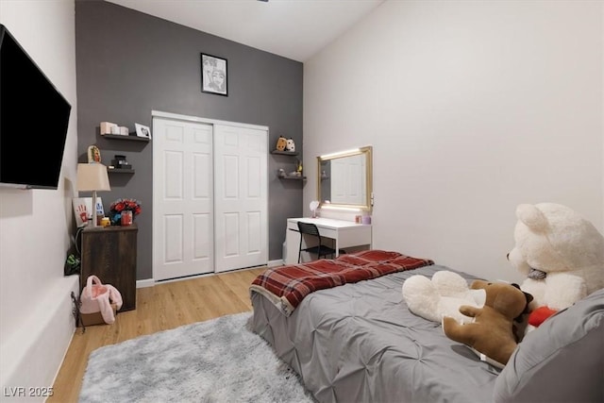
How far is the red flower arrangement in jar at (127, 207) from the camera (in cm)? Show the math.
Endpoints: (109, 211), (141, 211)
Actual span ≈ 32.1 cm
Apparent span = 141 - 109 = 32 px
Focal length ≈ 270 px
Depth = focal length · actual span / apparent span = 270 · 32.1 / 32 = 270.8 cm
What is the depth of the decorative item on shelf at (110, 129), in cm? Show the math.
Endpoints: (99, 128), (119, 128)
Actual span ≈ 20.5 cm
Apparent span = 119 - 99 = 20 px
Depth = focal length · actual span / apparent span = 270 · 20.5 / 20 = 276.8 cm
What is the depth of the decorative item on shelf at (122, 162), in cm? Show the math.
Endpoints: (111, 164), (131, 164)
Actual span ≈ 21.3 cm
Apparent span = 131 - 111 = 20 px
Depth = focal length · actual span / apparent span = 270 · 21.3 / 20 = 287.6 cm
